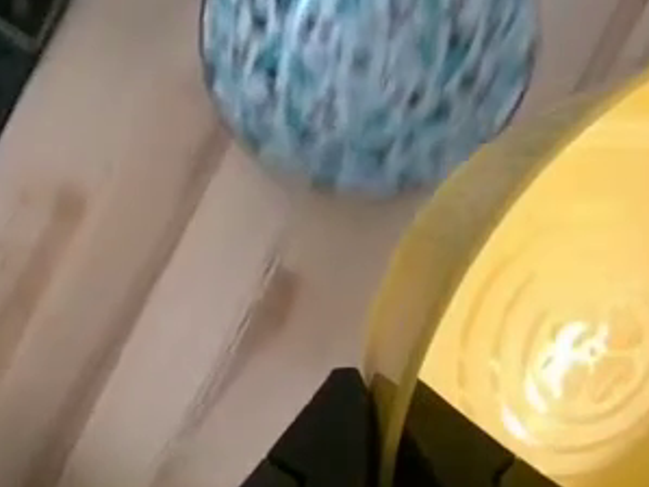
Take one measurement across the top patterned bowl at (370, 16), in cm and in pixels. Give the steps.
Physical span ≈ 12.3 cm
Opposite edges: (202, 39), (532, 39)
Apparent span = 532 - 202 = 330 px
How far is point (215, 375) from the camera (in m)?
0.320
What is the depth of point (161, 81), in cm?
32.0
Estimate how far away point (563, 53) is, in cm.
31.1
